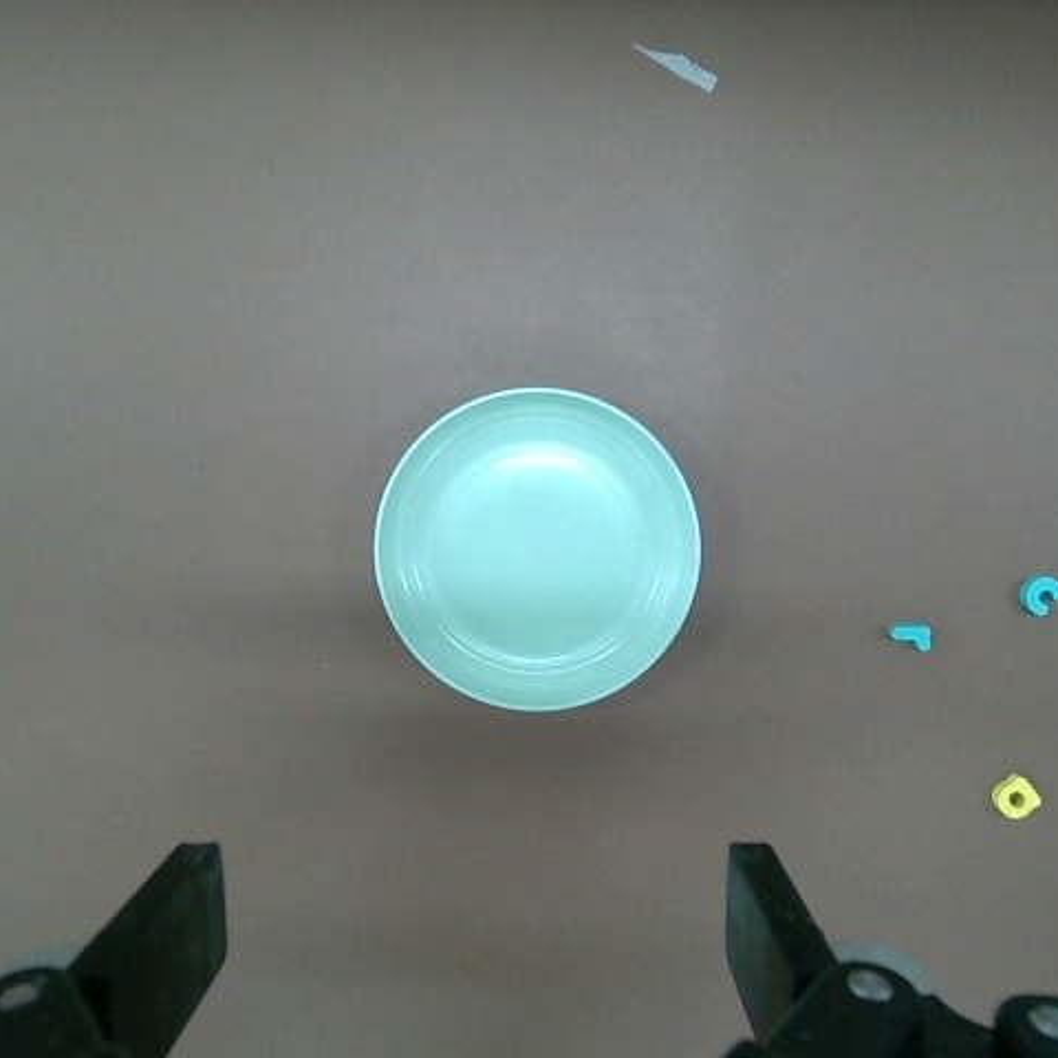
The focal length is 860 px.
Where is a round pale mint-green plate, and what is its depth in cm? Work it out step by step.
Location: (536, 545)
Edges: (375, 549), (699, 549)
Size in pixels = 699 - 375 = 324 px
Physical size ~ 19.7 cm
Distance from the camera = focal length * physical size / size in pixels = 860 * 19.7 / 324 = 52.3 cm
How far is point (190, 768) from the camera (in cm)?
56.3
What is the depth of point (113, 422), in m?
0.537
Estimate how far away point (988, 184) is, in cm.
51.7
